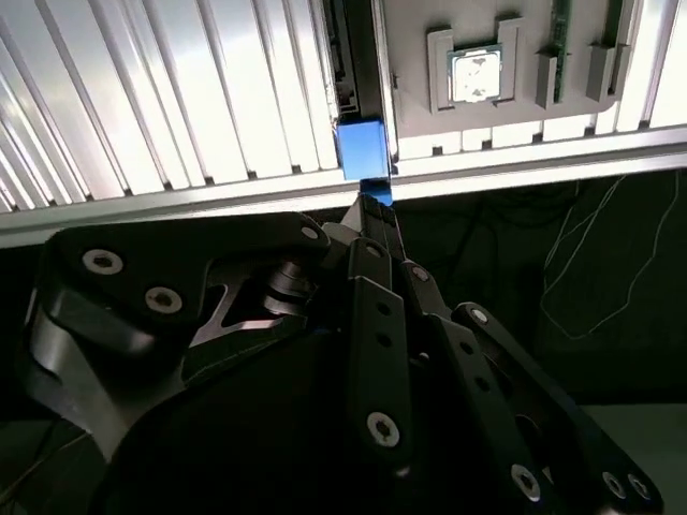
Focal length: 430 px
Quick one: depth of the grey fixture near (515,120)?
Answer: 32.4 cm
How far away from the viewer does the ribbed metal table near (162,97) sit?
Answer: 33.8 cm
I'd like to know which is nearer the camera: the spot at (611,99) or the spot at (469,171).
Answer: The spot at (611,99)
